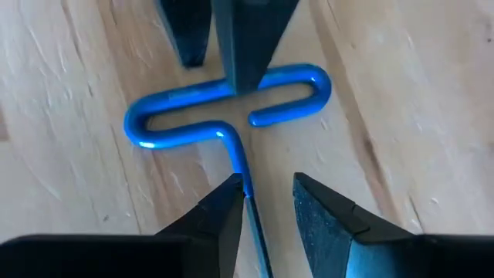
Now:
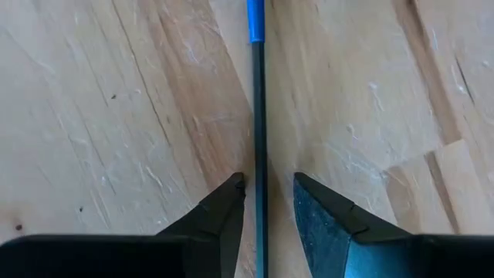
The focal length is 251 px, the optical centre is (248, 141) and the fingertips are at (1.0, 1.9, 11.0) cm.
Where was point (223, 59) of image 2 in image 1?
[203, 186]
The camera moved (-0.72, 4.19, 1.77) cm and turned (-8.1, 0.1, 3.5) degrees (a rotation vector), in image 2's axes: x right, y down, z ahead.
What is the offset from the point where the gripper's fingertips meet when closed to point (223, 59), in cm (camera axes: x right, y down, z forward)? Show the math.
Same point in image 1: (203, 186)
Lens distortion: small
With the camera's turn undone = (203, 186) rotated by (8.1, -0.1, -3.5) degrees = (205, 153)
Parallax in y = 153 - 59 = 94 px
Pixels from centre = 153 - 141 = 12 px
Depth = (focal length * move down - pixels from centre * move ahead) / parallax = (251 * 4.19 - 12 * 1.77) / 94 = (1051.69 - 21.24) / 94 = 1030.45 / 94 = 11.0 cm
Right of the camera = (x - centre x) * depth / focal length = (223 - 248) * 11.0 / 251 = -1.1 cm
Down from the camera = (y - centre y) * depth / focal length = (59 - 141) * 11.0 / 251 = -3.6 cm
Offset = (right, down, depth) - fingertips = (-1.1, -3.6, 11.0) - (1.0, 1.9, 11.0) = (-2.1, -5.5, 0.0) cm
Would the fingertips close on that exact spot? no
